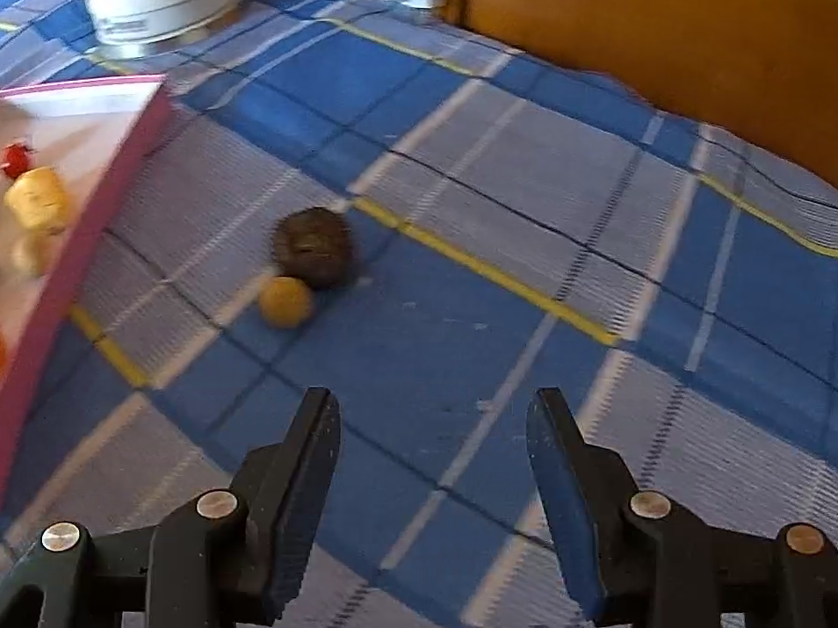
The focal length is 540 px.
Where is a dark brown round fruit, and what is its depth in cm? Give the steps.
Location: (314, 251)
Edge pixels: (271, 248), (352, 248)
Apparent size = 352 − 271 = 81 px
Real size ≈ 4.0 cm
Distance = focal length × real size / apparent size = 540 × 4.0 / 81 = 26.7 cm
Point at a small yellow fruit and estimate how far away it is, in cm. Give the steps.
Location: (285, 299)
Edge pixels: (258, 302), (312, 302)
Apparent size = 312 − 258 = 54 px
Real size ≈ 2.5 cm
Distance = focal length × real size / apparent size = 540 × 2.5 / 54 = 25.0 cm
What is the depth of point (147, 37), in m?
0.393
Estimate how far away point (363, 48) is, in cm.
40.7
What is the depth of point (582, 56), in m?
0.422
